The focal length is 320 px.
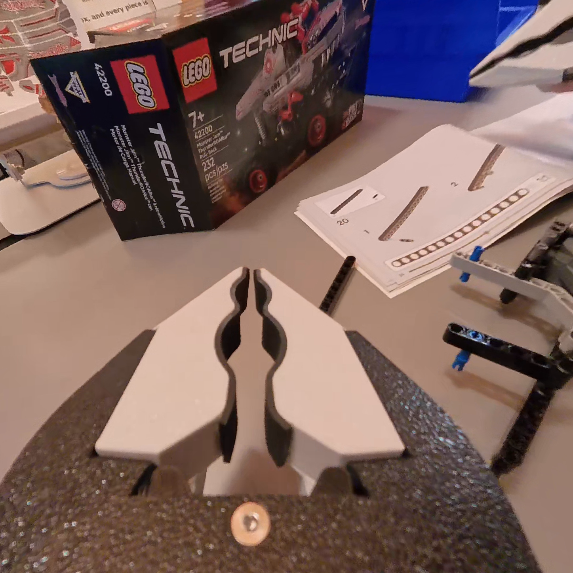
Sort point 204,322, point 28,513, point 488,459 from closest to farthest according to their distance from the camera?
1. point 28,513
2. point 204,322
3. point 488,459

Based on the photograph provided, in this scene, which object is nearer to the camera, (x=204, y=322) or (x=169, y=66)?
(x=204, y=322)

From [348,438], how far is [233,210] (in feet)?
0.867

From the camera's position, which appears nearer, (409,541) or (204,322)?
(409,541)

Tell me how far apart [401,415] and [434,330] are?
0.147 m

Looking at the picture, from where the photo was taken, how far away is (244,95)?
25.7 centimetres

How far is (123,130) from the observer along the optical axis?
0.225m

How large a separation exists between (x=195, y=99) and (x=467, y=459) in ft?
0.818

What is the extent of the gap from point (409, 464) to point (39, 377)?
9.11 inches

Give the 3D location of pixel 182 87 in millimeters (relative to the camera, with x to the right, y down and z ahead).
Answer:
(-71, -131, 212)

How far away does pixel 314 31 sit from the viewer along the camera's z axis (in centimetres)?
29.2

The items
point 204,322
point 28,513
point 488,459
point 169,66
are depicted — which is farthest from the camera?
point 169,66

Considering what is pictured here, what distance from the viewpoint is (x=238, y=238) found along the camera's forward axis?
281mm

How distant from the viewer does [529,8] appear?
1.601ft

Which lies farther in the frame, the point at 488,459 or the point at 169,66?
the point at 169,66

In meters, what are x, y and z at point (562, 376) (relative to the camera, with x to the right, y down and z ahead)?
(0.110, 0.037, 0.140)

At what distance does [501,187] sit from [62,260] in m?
0.376

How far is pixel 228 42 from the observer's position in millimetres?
229

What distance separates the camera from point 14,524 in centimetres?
4.6

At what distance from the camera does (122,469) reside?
0.184ft

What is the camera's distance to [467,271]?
207 millimetres

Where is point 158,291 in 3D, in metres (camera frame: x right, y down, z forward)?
(-0.103, 0.004, 0.242)

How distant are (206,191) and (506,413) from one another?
24.7cm
